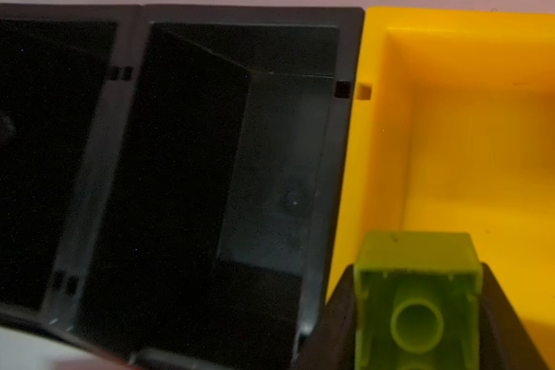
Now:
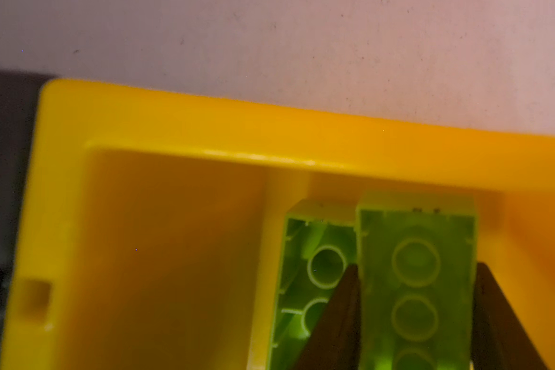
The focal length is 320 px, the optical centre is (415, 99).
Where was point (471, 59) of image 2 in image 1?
out of view
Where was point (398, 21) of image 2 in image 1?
hidden
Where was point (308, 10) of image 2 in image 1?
hidden
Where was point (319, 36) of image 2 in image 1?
hidden
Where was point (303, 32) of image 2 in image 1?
hidden
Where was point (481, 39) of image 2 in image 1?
out of view
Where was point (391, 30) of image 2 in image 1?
hidden
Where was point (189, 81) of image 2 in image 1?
hidden
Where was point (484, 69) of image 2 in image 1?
out of view
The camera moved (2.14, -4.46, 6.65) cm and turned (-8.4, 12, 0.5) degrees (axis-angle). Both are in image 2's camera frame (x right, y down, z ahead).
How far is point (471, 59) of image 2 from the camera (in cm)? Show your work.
Match in image 1: out of view, so can't triangulate
Estimated depth ≈ 13.5 cm
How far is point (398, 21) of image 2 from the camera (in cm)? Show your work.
Match in image 1: hidden, so can't triangulate
Estimated depth ≈ 13.5 cm
